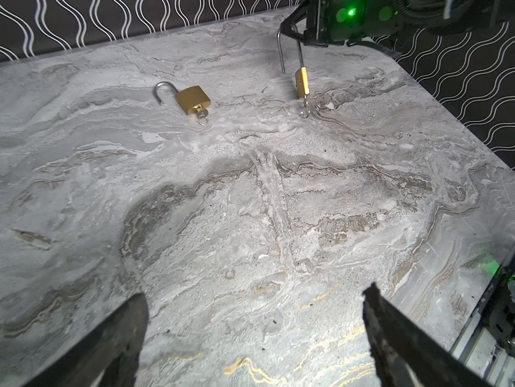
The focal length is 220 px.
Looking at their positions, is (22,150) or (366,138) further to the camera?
(366,138)

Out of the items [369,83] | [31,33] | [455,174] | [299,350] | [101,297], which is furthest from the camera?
[369,83]

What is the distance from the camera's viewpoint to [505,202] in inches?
17.83

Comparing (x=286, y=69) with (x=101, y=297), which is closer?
(x=101, y=297)

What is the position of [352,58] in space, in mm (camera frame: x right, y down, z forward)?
(246, -323, 548)

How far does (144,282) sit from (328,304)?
0.790ft

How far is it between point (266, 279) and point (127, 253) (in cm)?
18.1

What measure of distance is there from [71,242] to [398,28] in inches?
19.17

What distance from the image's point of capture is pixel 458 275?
368 millimetres

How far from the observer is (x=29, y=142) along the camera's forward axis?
31.2 centimetres

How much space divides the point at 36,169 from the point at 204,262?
10.19 inches

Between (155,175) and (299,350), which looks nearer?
(299,350)

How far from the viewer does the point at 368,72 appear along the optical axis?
538 millimetres

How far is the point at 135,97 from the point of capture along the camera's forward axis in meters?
0.38

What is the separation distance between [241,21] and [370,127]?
389 millimetres

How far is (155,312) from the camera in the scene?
0.880ft

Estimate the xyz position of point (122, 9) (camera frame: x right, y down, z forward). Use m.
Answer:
(-0.266, -0.339, 0.412)

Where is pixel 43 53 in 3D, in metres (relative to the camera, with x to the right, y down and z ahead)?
(-0.395, -0.239, 0.391)

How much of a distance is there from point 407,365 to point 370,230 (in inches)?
12.76

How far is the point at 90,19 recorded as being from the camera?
39.8 centimetres

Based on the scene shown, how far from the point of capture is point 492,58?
473 mm

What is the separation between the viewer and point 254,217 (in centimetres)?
33.7

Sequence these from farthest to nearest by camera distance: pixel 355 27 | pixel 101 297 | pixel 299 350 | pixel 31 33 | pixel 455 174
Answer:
pixel 455 174 > pixel 31 33 > pixel 355 27 > pixel 299 350 > pixel 101 297
